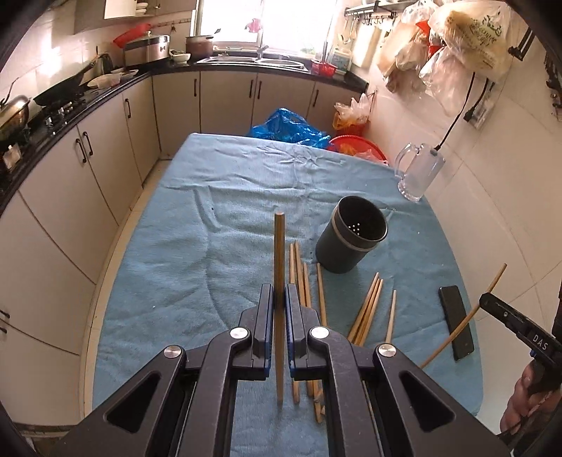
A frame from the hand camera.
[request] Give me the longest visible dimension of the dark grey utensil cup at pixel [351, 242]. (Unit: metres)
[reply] 0.126 metres
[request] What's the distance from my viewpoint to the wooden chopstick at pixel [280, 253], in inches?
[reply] 4.7 inches
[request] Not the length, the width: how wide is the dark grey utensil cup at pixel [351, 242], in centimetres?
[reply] 7.1 centimetres
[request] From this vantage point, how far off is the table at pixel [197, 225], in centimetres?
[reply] 34.2 centimetres
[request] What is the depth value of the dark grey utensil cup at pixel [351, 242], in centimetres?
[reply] 27.1 centimetres
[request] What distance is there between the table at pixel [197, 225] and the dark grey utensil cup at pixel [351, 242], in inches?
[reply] 9.6 inches
